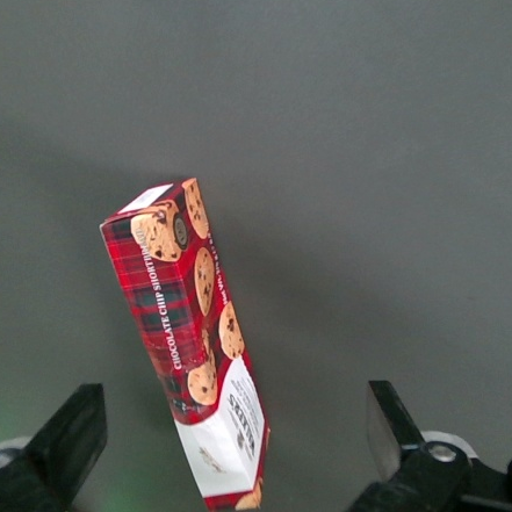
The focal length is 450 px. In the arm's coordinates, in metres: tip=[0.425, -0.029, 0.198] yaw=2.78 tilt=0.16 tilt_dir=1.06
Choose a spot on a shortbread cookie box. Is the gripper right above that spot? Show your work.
Shortbread cookie box: pixel (160, 245)
Spot straight below the gripper: (254, 226)
Gap right in the picture ≈ -0.051 m
Gap up in the picture ≈ 0.016 m, after correcting for the viewing angle (in raw pixels, the point is below the landing spot)
Picture right, in the arm's axes = (cos(yaw), sin(yaw)) = (cos(2.78), sin(2.78)) = (-0.935, 0.354)
Picture up, in the arm's axes = (-sin(yaw), cos(yaw)) = (-0.354, -0.935)
Move = gap right × picture right + gap up × picture up = -0.051 × (-0.935, 0.354) + 0.016 × (-0.354, -0.935) = (0.042, -0.033) m
Target = tip + move = (0.425, -0.029) + (0.042, -0.033) = (0.467, -0.062) m
Length of the move = √(0.042² + (-0.033)²) = 0.053 m
Lined up (within 0.02 m)? 0.053 ≥ 0.02, so no
